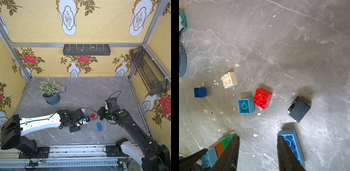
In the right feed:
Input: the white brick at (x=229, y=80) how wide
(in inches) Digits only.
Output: 1.4
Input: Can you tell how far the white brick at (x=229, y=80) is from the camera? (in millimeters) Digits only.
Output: 243
